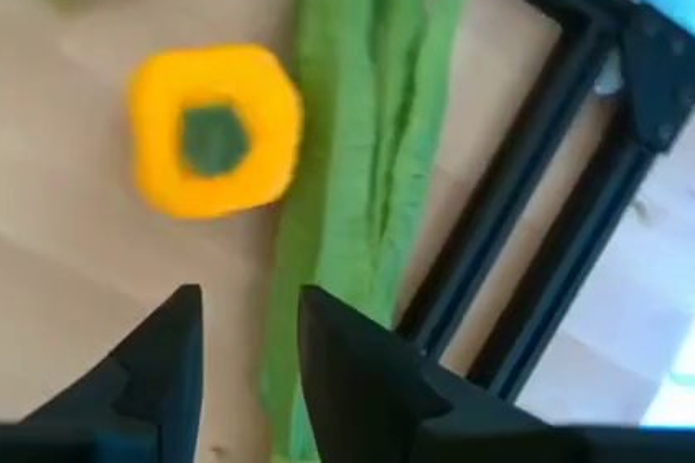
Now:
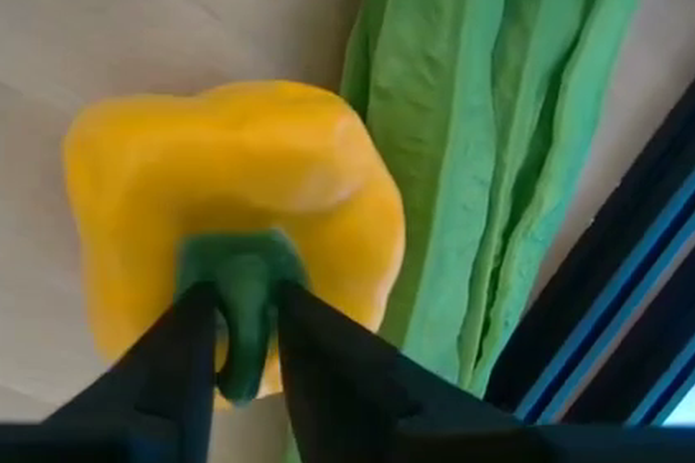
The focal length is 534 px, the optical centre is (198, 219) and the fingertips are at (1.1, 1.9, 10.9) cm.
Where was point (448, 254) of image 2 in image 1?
[349, 151]
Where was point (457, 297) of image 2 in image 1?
[360, 182]
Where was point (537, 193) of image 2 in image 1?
[409, 123]
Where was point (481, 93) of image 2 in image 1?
[359, 57]
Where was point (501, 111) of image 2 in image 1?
[377, 71]
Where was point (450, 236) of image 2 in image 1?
[348, 140]
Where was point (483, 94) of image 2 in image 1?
[360, 58]
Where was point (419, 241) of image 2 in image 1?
[326, 143]
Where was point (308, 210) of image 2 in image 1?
[249, 96]
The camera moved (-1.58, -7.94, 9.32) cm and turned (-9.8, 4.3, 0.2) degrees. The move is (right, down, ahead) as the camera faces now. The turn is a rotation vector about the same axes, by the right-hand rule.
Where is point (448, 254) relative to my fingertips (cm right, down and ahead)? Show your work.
In image 1: (349, 151)
Lens distortion: small
Without the rotation = (349, 151) rotated by (9.8, -4.3, -0.2) degrees = (311, 57)
Parallax in y = 57 - 254 = -197 px
Pixels from centre = 57 - 219 = -162 px
Depth = (focal length * move down - pixels from centre * move ahead) / parallax = (534 * (-7.94) - (-162) * 9.32) / (-197) = (-4239.96 - (-1509.84)) / (-197) = -2730.12 / (-197) = 13.9 cm
Right of the camera = (x - centre x) * depth / focal length = (448 - 198) * 13.9 / 534 = 6.5 cm
Down from the camera = (y - centre y) * depth / focal length = (254 - 219) * 13.9 / 534 = 0.9 cm
Offset = (right, down, depth) - fingertips = (6.5, 0.9, 13.9) - (1.1, 1.9, 10.9) = (5.4, -1.0, 3.0) cm
Would closing now pinch that exact spot? no
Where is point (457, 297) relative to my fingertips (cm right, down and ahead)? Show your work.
In image 1: (360, 182)
Lens distortion: small
Without the rotation = (360, 182) rotated by (9.8, -4.3, -0.2) degrees = (320, 89)
Parallax in y = 89 - 297 = -208 px
Pixels from centre = 89 - 219 = -130 px
Depth = (focal length * move down - pixels from centre * move ahead) / parallax = (534 * (-7.94) - (-130) * 9.32) / (-208) = (-4239.96 - (-1211.6)) / (-208) = -3028.36 / (-208) = 14.6 cm
Right of the camera = (x - centre x) * depth / focal length = (457 - 198) * 14.6 / 534 = 7.1 cm
Down from the camera = (y - centre y) * depth / focal length = (297 - 219) * 14.6 / 534 = 2.1 cm
Offset = (right, down, depth) - fingertips = (7.1, 2.1, 14.6) - (1.1, 1.9, 10.9) = (6.0, 0.2, 3.7) cm
Would closing now pinch that exact spot? no
